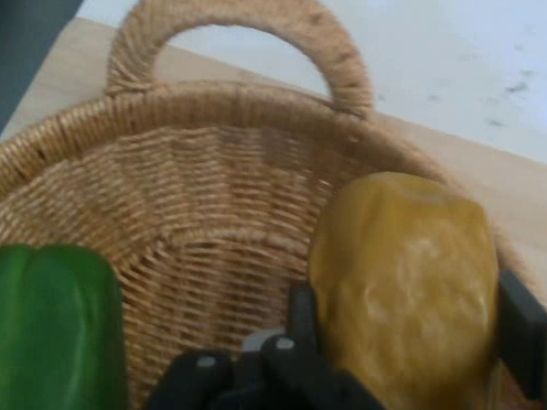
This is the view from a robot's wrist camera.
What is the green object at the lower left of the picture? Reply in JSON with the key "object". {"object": "green pepper"}
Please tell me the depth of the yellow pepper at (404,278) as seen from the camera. Approx. 15.9 centimeters
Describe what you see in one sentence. My gripper is around a yellow pepper over a woven basket with a looped handle, with a green pepper at the left.
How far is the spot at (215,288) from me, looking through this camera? Approx. 31.9 centimeters
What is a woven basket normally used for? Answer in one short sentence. It is normally used for holding or carrying things.
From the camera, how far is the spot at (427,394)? Approx. 15.3 centimeters
